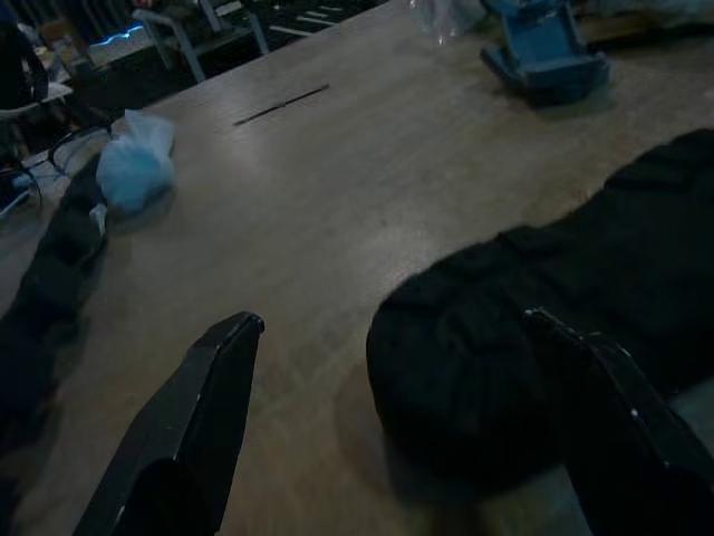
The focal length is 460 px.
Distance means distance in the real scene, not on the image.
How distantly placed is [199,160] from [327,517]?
324mm

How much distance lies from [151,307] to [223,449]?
206 millimetres

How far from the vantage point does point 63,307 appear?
243 mm

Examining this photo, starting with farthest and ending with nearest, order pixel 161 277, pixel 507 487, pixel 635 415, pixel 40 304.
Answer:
pixel 161 277, pixel 40 304, pixel 507 487, pixel 635 415

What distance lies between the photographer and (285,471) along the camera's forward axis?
17.1 centimetres

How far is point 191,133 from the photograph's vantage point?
0.444 metres

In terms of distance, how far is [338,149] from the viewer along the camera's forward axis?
0.348 m

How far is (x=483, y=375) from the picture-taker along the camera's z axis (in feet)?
0.459

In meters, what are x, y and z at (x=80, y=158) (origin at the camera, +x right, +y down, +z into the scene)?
(-0.247, -0.095, 0.399)

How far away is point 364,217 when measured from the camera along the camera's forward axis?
10.82 inches

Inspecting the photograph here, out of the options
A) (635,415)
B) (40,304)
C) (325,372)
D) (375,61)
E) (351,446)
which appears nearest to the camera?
(635,415)

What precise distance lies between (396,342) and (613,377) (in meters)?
0.085

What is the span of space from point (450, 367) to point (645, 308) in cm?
6.9

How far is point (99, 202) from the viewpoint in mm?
333

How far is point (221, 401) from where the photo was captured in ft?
0.265

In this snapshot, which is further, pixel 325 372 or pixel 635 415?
pixel 325 372

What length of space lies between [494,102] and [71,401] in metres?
0.331

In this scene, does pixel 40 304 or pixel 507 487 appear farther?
pixel 40 304

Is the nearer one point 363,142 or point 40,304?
point 40,304

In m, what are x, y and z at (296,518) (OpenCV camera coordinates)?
(-0.023, 0.088, 0.158)

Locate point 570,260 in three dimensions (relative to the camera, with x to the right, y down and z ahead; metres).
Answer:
(0.079, -0.002, 0.170)

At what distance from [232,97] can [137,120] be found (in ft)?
0.388

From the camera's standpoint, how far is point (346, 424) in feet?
0.586
